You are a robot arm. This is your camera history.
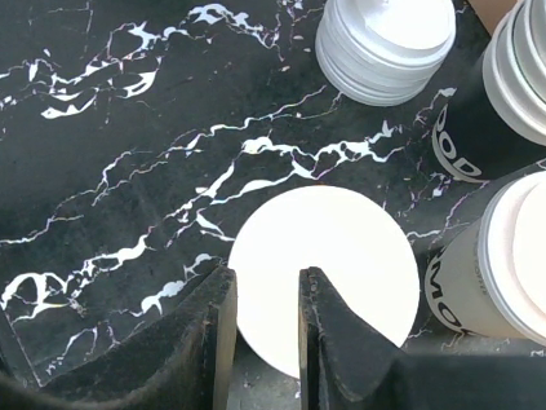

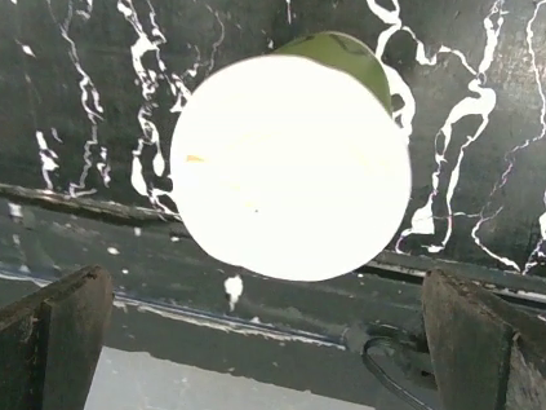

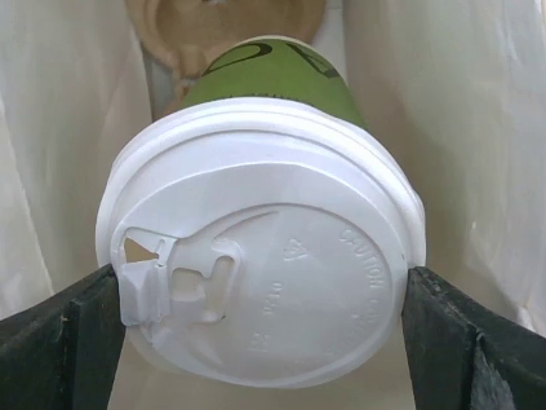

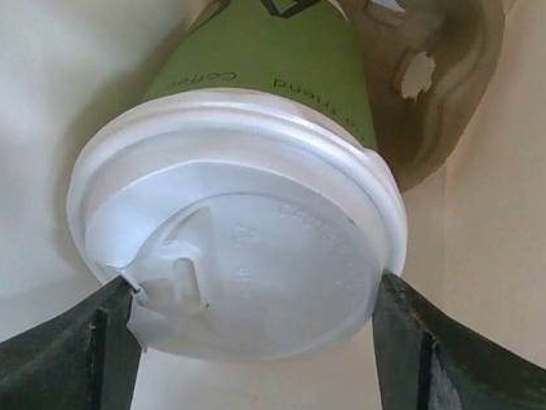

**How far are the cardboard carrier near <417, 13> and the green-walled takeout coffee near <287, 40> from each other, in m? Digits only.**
0.081

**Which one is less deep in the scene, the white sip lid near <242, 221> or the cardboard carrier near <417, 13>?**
white sip lid

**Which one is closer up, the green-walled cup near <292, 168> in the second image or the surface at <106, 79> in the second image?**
green-walled cup near <292, 168> in the second image

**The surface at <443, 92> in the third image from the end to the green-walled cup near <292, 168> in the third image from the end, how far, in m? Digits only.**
0.132

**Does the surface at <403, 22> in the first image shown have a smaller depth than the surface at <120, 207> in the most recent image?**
no

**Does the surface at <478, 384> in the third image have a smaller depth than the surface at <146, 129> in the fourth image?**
yes

